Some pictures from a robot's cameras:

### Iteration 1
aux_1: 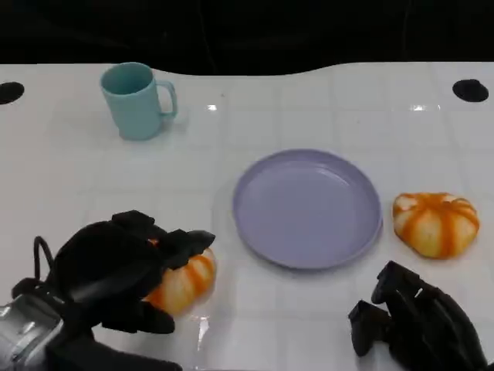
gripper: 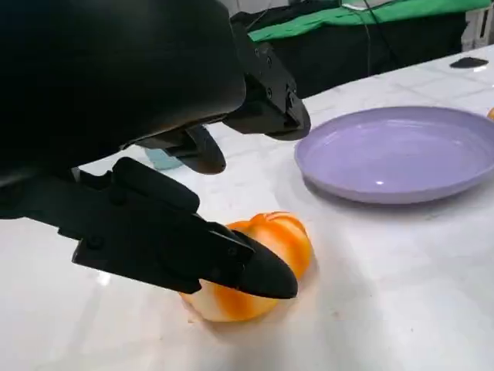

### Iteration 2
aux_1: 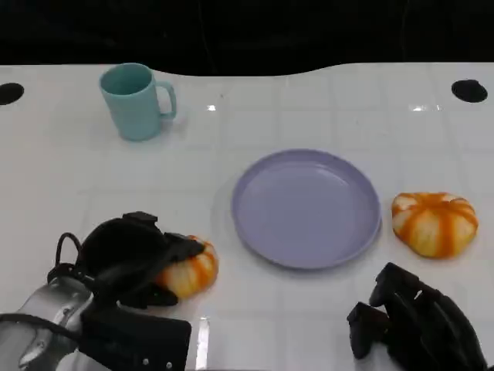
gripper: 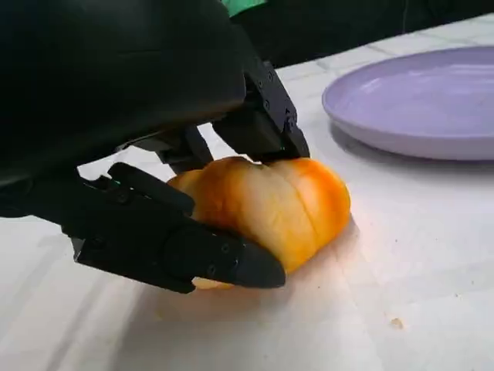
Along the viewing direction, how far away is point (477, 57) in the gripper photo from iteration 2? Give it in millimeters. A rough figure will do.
288

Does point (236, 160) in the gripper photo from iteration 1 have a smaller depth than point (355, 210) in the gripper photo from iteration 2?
No.

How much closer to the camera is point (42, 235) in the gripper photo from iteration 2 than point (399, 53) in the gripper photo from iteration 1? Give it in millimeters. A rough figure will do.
622

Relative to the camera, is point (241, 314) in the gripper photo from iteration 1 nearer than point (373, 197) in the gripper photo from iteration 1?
Yes.

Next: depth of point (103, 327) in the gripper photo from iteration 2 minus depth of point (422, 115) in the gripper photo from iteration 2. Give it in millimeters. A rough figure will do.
-114

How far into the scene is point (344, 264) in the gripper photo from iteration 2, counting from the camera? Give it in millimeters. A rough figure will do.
141

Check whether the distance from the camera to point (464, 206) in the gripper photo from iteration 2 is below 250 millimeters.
Yes.

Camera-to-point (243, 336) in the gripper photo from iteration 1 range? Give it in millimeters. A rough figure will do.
197

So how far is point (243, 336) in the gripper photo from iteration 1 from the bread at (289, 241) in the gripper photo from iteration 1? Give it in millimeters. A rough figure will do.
69

